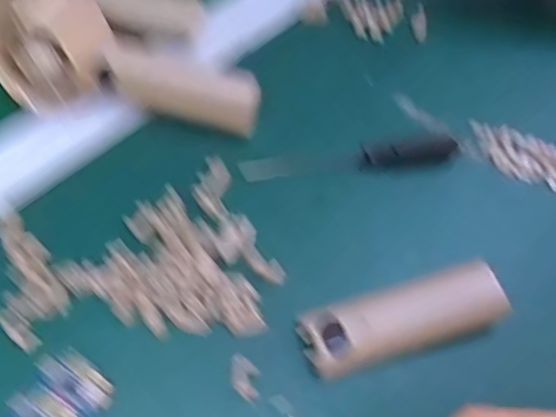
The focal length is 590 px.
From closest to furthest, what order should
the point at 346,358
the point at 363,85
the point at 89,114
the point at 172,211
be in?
the point at 346,358
the point at 172,211
the point at 89,114
the point at 363,85

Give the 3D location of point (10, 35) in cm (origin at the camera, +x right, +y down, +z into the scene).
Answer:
(-16.1, -10.4, 36.2)

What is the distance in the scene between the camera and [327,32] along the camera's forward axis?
1.429 feet

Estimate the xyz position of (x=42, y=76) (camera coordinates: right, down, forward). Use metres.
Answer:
(-0.147, -0.082, 0.372)

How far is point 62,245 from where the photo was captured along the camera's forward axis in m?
0.39

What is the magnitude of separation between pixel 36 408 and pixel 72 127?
0.18 m

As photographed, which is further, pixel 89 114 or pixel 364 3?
pixel 364 3

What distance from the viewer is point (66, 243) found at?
395 millimetres

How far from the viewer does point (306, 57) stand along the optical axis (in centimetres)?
42.5

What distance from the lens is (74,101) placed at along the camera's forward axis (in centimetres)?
37.5

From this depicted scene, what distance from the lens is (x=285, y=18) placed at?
0.44m

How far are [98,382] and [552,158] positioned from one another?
0.995 feet

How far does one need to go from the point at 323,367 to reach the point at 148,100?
0.643 ft

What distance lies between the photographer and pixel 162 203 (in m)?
0.34

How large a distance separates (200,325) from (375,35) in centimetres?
24.9

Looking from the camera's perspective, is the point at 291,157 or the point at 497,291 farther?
the point at 291,157

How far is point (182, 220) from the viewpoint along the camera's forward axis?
340 millimetres

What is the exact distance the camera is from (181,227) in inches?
13.22

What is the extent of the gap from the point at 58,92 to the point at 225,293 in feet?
0.56

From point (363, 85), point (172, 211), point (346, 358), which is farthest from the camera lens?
point (363, 85)

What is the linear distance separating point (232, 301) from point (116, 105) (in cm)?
15.0

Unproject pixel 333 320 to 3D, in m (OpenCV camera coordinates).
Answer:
(0.028, 0.058, 0.303)
